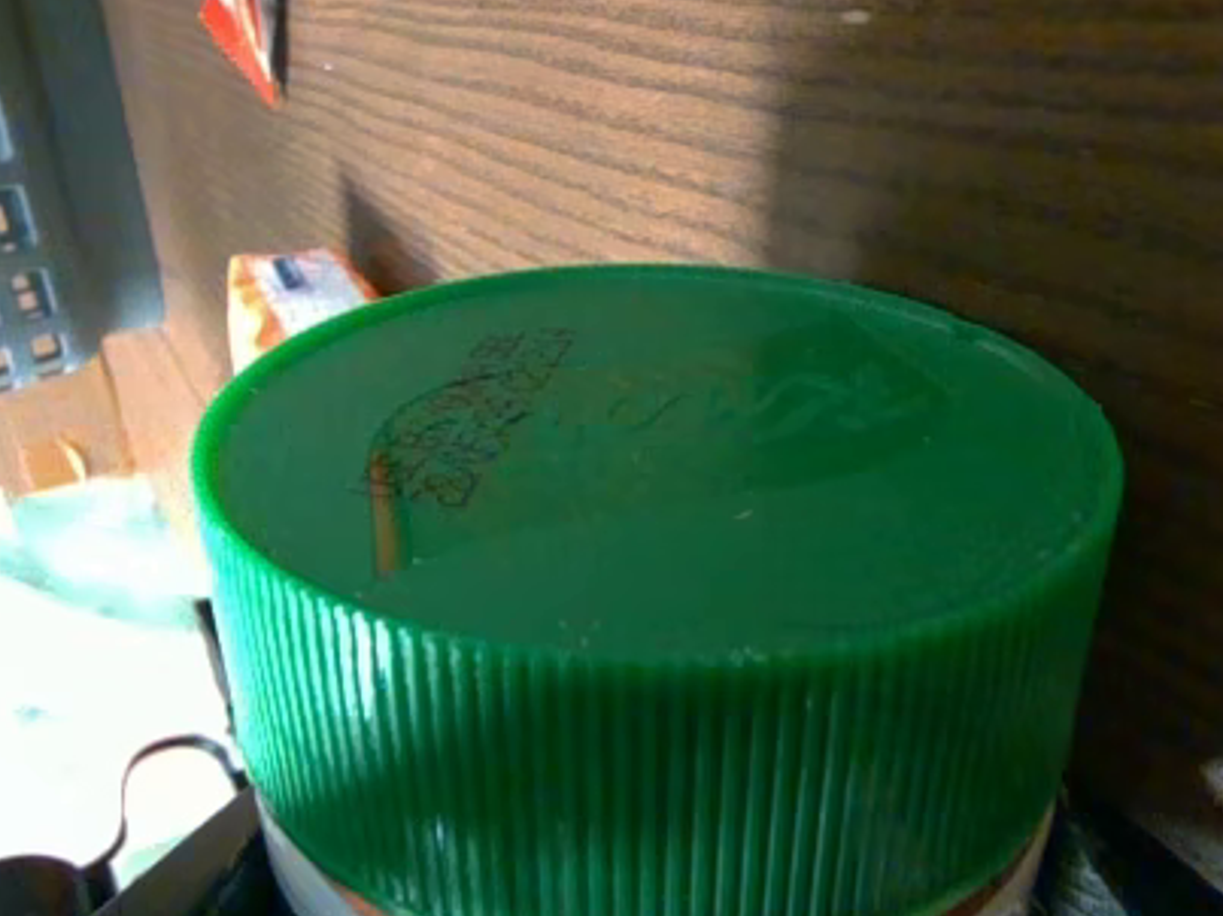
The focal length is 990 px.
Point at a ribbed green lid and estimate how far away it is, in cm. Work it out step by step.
Position in the image: (660, 526)
Edge pixels: (220, 623), (1090, 623)
Span in the image = 1090 - 220 = 870 px
Real span ≈ 6.0 cm
Distance = focal length × real span / span in the image = 990 × 6.0 / 870 = 6.8 cm
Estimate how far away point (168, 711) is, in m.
0.992
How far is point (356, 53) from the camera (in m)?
0.190
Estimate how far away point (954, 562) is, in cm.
6.2
